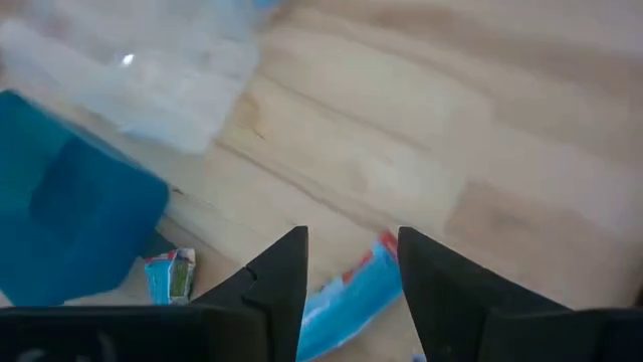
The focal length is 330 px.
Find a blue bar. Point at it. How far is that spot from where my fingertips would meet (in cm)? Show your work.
Where the fingertips would meet: pixel (354, 238), depth: about 10.9 cm
Blue bar: pixel (351, 292), depth: about 21.4 cm
Forward = object depth - fingertip depth = 21.4 - 10.9 = 10.5 cm
Right of the fingertips: about 0.8 cm
Down from the fingertips: about 5.3 cm
Distance = sqrt(forward^2 + right^2 + down^2) = sqrt(10.5^2 + 0.8^2 + 5.3^2) = 11.8 cm
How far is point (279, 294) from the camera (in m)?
0.064
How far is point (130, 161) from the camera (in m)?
0.330
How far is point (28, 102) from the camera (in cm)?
31.2
